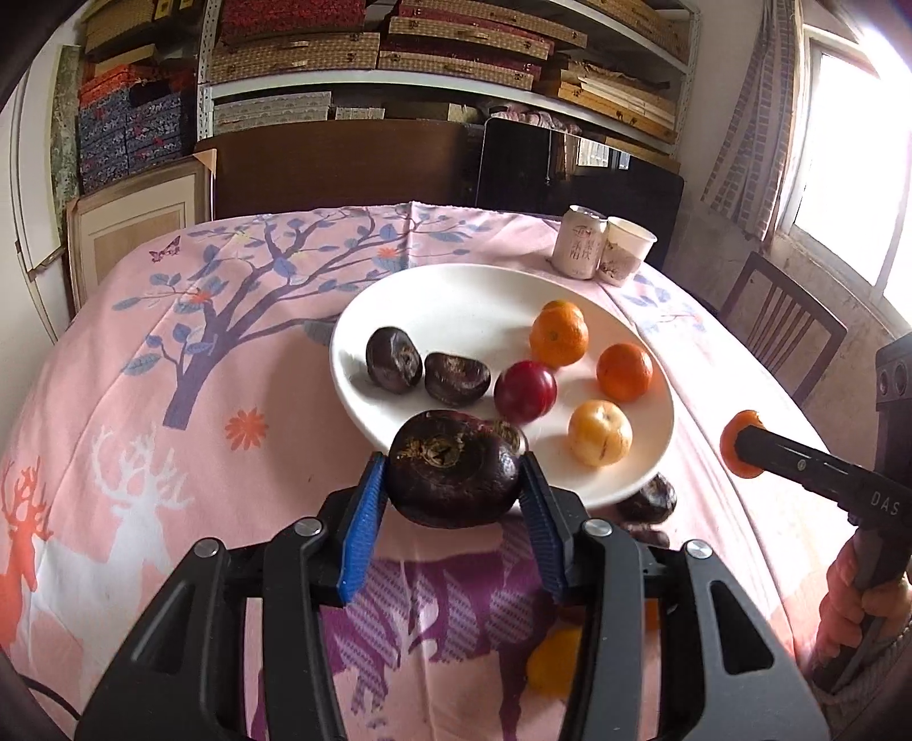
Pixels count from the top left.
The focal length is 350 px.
### What's the as-the-crow-flies distance from the dark fruit at column 451, row 469 to the cloth at column 185, row 412? Use mm.
208

### Estimate depth: the white plate. Use mm.
322

### Quick one: the cloth at column 185, row 412 or the dark fruit at column 451, row 469, which is farther out from the camera?
cloth

### How wide is the dark fruit at column 451, row 469, for grasping purposes? Use mm.
43

